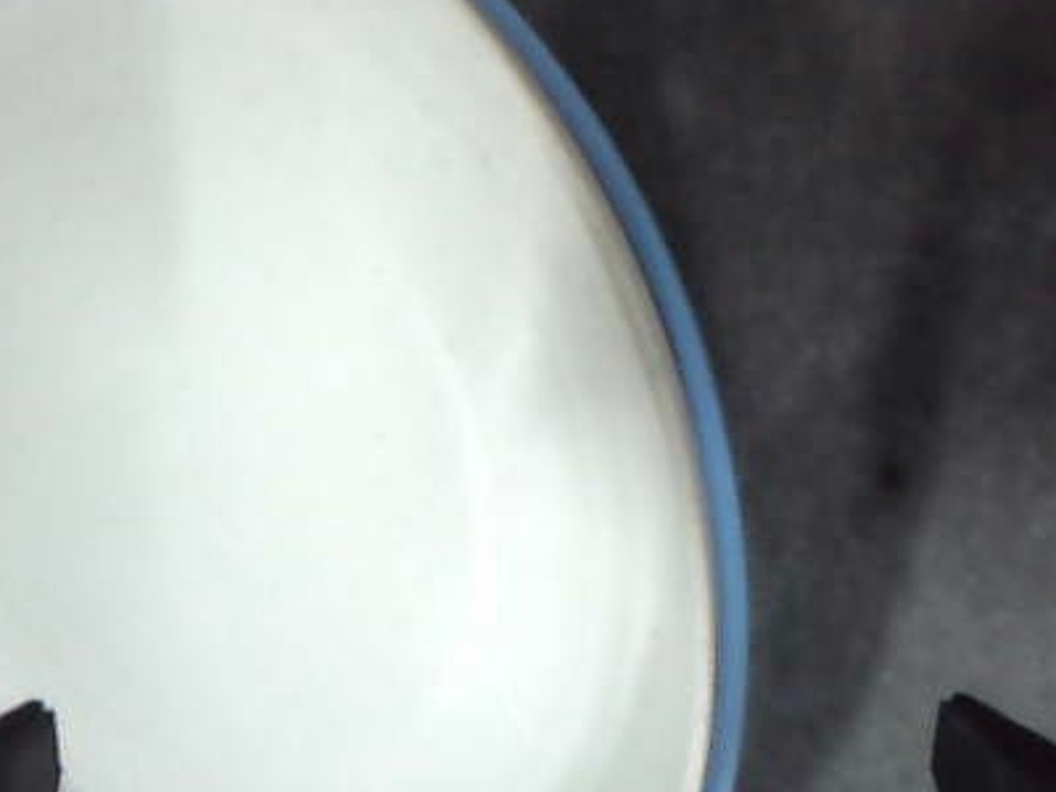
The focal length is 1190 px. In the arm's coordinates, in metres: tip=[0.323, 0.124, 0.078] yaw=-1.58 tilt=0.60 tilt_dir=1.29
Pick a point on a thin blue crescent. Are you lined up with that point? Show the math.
Thin blue crescent: pixel (729, 574)
Spot straight below the gripper: (680, 617)
Offset right in the picture ≈ 0.007 m
Offset up in the picture ≈ 0.007 m
Picture right, in the arm's axes = (cos(yaw), sin(yaw)) = (cos(-1.58), sin(-1.58)) = (-0.009, -1.000)
Picture up, in the arm's axes = (-sin(yaw), cos(yaw)) = (1.000, -0.009)
Move = offset right · picture right + offset up · picture up = 0.007 · (-0.009, -1.000) + 0.007 · (1.000, -0.009) = (0.007, -0.007) m
Goal = tip + move = (0.323, 0.124) + (0.007, -0.007) = (0.330, 0.117) m
Length of the move = √(0.007² + (-0.007)²) = 0.010 m
Lined up (within 0.02 m)? 0.010 < 0.02, so yes
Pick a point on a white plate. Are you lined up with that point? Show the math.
White plate: pixel (188, 429)
Spot straight below the gripper: (680, 617)
Offset right in the picture ≈ -0.091 m
Offset up in the picture ≈ 0.014 m
Picture right, in the arm's axes = (cos(yaw), sin(yaw)) = (cos(-1.58), sin(-1.58)) = (-0.009, -1.000)
Picture up, in the arm's axes = (-sin(yaw), cos(yaw)) = (1.000, -0.009)
Move = offset right · picture right + offset up · picture up = -0.091 · (-0.009, -1.000) + 0.014 · (1.000, -0.009) = (0.015, 0.091) m
Goal = tip + move = (0.323, 0.124) + (0.015, 0.091) = (0.338, 0.215) m
Length of the move = √(0.015² + 0.091²) = 0.092 m
Lined up (within 0.02 m)? 0.092 ≥ 0.02, so no
